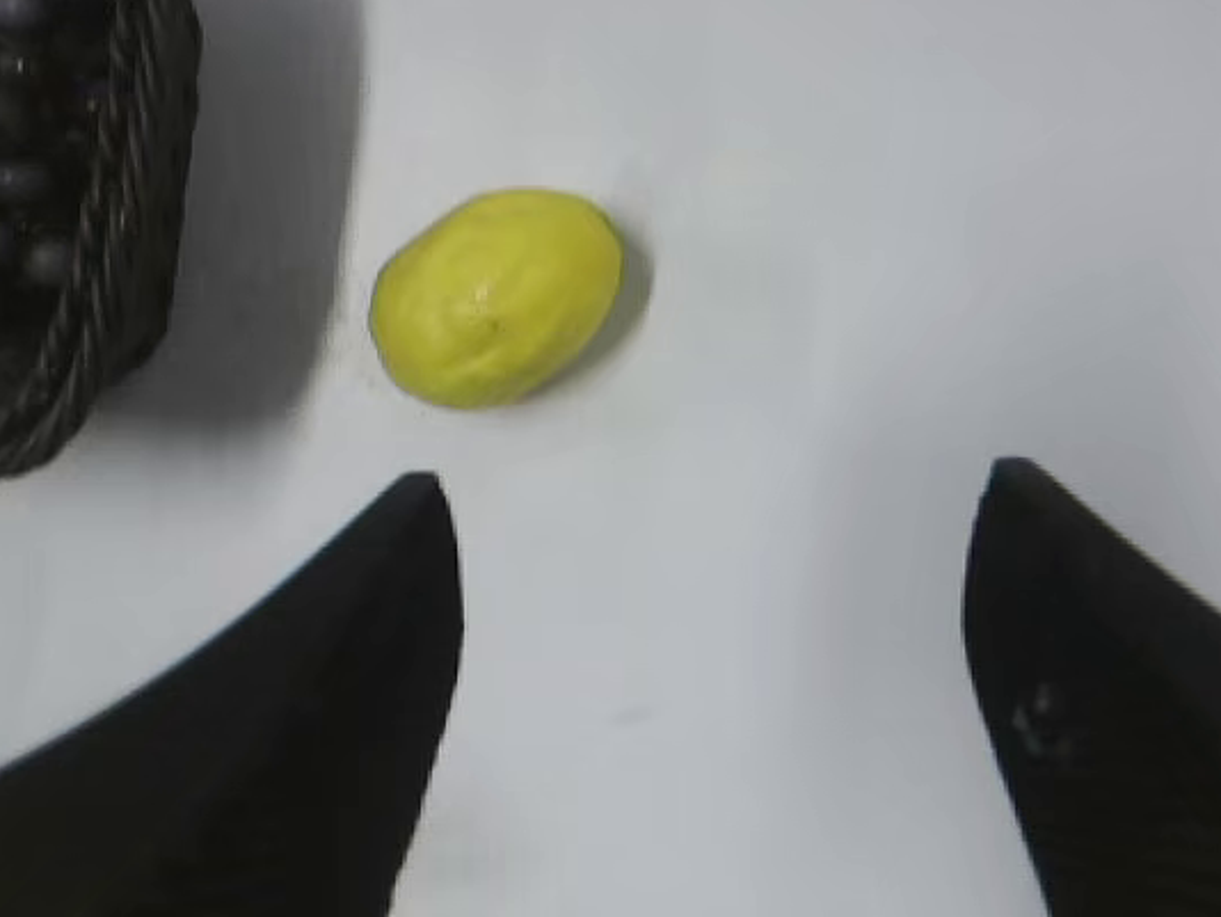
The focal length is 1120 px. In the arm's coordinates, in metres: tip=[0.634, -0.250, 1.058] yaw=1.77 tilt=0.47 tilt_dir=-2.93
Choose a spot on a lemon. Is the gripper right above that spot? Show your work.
Lemon: pixel (492, 298)
Spot straight below the gripper: (707, 433)
Offset right in the picture ≈ -0.062 m
Offset up in the picture ≈ 0.042 m
Picture right, in the arm's axes = (cos(yaw), sin(yaw)) = (cos(1.77), sin(1.77)) = (-0.198, 0.980)
Picture up, in the arm's axes = (-sin(yaw), cos(yaw)) = (-0.980, -0.198)
Move = offset right · picture right + offset up · picture up = -0.062 · (-0.198, 0.980) + 0.042 · (-0.980, -0.198) = (-0.029, -0.069) m
New position = tip + move = (0.634, -0.250) + (-0.029, -0.069) = (0.605, -0.319) m
Length of the move = √((-0.029)² + (-0.069)²) = 0.075 m
Lined up (within 0.02 m)? 0.075 ≥ 0.02, so no
